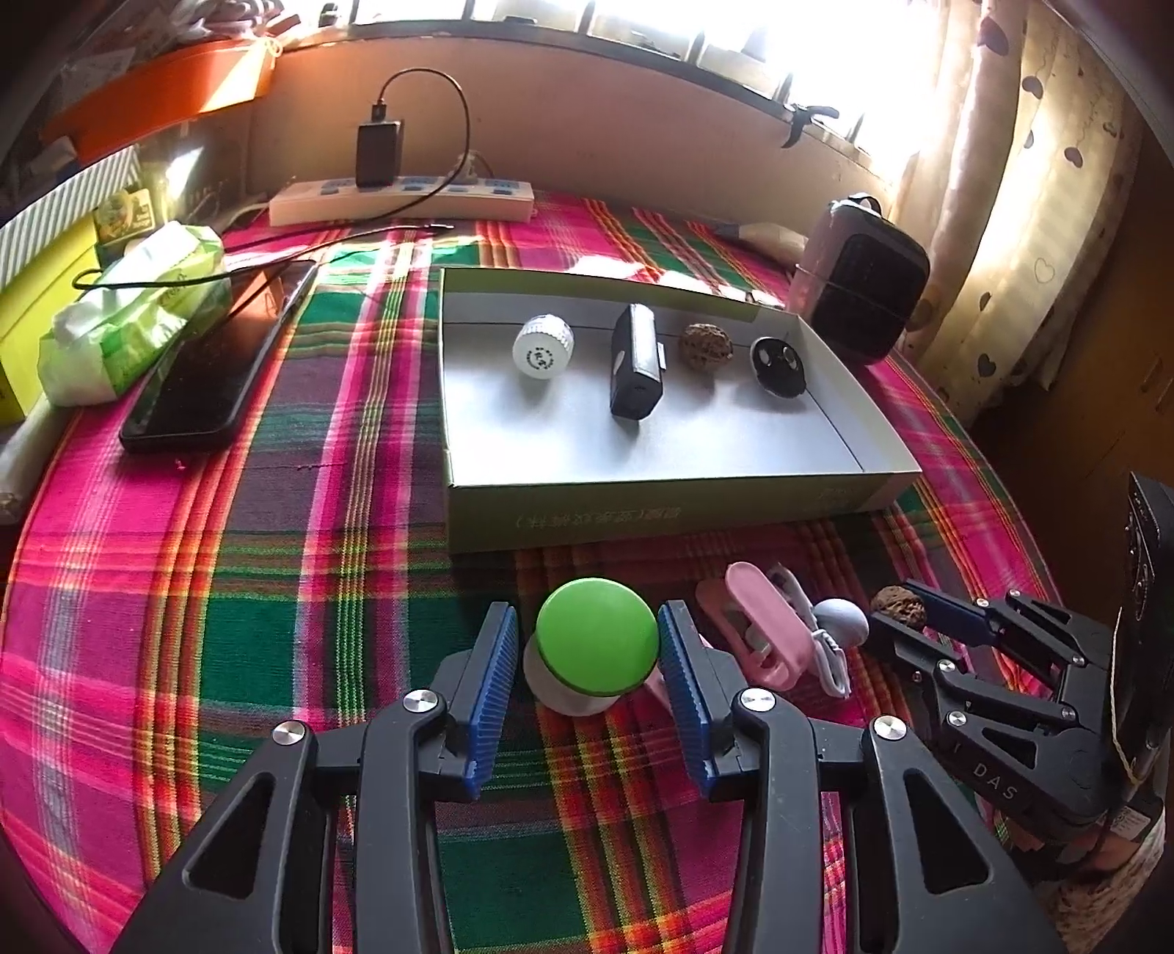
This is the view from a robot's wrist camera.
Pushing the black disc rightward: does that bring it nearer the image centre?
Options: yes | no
no

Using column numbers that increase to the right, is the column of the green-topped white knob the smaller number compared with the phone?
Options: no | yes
no

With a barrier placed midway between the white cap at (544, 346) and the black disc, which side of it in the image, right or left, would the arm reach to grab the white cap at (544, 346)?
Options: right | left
left

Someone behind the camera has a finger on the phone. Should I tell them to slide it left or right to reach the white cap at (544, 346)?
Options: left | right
right

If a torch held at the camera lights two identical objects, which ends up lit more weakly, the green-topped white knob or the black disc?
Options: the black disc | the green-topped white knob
the black disc

